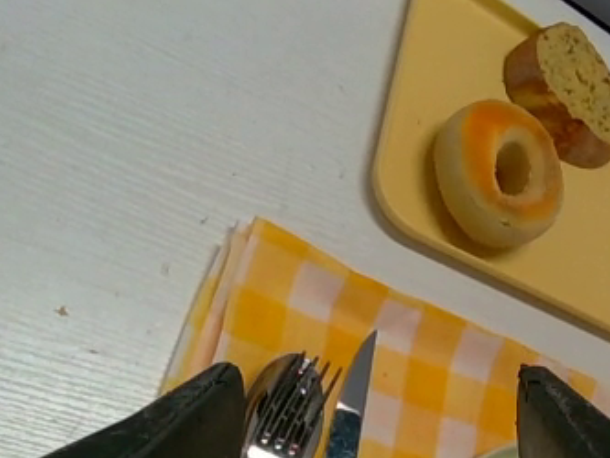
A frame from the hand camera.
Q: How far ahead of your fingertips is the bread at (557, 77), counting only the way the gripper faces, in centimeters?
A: 36.1cm
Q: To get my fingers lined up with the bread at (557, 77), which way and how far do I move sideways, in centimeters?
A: 11.1cm to the right
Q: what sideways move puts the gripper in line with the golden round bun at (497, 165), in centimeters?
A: 6.0cm to the right
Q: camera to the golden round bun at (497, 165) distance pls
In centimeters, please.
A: 44.0cm
